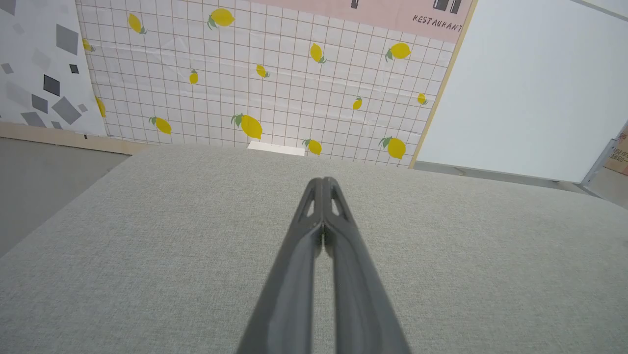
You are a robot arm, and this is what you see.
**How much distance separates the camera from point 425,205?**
I'd say 35.9 centimetres.

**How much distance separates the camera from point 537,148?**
I'd say 120.2 centimetres.

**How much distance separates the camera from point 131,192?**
I'd say 31.0 centimetres.

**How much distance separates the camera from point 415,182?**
I'd say 42.7 centimetres.

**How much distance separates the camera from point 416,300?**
I'd say 22.2 centimetres.

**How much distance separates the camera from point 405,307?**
I'd say 21.5 centimetres.

